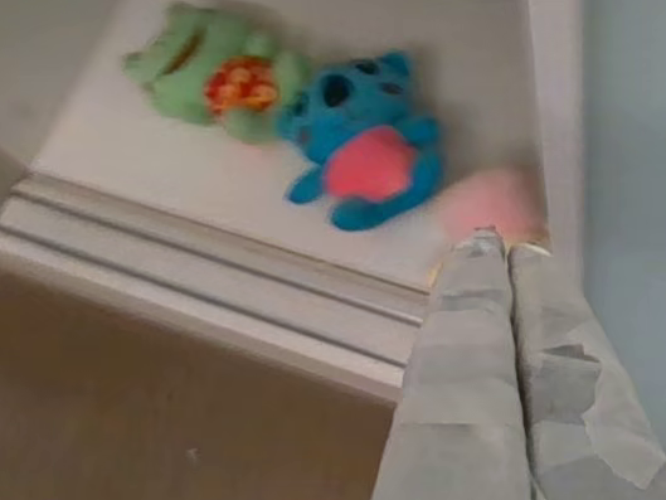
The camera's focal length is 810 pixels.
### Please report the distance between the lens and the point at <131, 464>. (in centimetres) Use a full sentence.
From the lens, the point at <131, 464> is about 88.3 centimetres away.

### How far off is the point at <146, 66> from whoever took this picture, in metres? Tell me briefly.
The point at <146, 66> sits 0.874 metres from the camera.

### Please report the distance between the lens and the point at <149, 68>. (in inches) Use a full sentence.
From the viewpoint of this photo, the point at <149, 68> is 34.4 inches away.

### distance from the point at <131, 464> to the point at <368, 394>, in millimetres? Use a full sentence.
The segment joining the point at <131, 464> and the point at <368, 394> has a length of 268 millimetres.

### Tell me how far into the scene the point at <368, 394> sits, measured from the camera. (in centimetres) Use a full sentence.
The distance between the lens and the point at <368, 394> is 84.4 centimetres.

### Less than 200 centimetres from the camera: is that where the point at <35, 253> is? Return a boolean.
True

